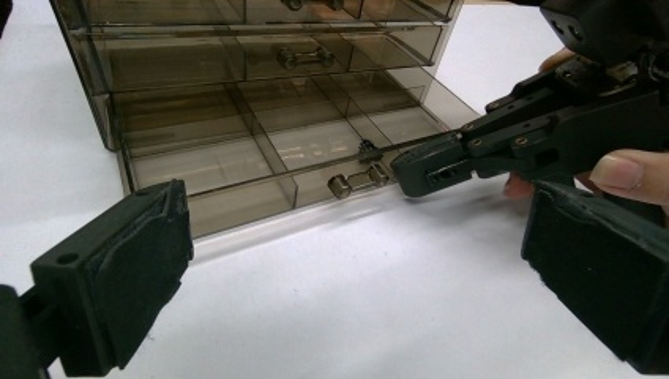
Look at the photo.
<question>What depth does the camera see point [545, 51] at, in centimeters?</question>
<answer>46.2cm</answer>
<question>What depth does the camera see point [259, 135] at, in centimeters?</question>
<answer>22.4cm</answer>
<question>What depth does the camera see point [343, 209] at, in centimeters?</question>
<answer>19.8cm</answer>
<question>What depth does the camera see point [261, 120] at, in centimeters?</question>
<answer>23.9cm</answer>
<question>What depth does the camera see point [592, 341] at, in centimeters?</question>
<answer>16.7cm</answer>
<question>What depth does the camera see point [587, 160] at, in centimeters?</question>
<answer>15.0cm</answer>
